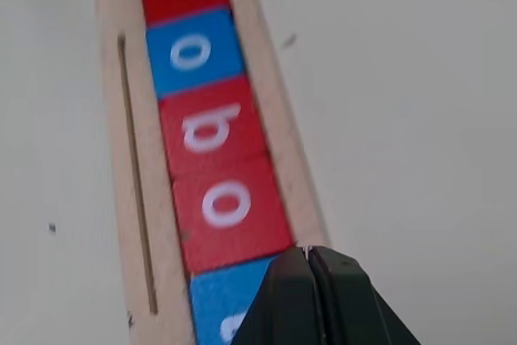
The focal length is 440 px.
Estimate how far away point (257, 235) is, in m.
0.121
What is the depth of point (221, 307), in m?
0.116
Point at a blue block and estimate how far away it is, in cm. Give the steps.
Position in the image: (193, 50)
Endpoints: (151, 64), (236, 38)
Size in pixels = sqrt((236 - 151)**2 + (64 - 38)**2) = 89 px
True size ~ 3.0 cm
Depth = focal length * true size / size in pixels = 440 * 3.0 / 89 = 14.8 cm
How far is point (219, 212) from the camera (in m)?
0.126
